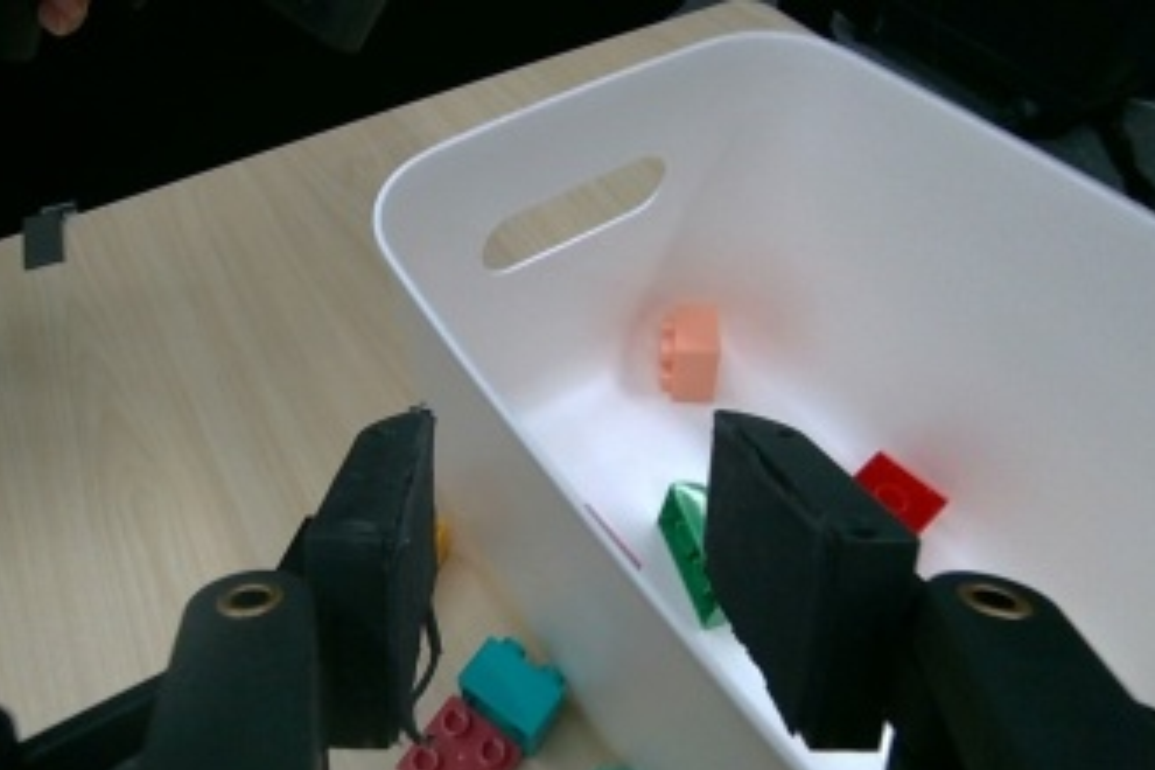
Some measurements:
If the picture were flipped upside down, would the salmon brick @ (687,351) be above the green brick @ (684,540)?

no

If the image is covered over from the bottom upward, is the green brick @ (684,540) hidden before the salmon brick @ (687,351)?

yes

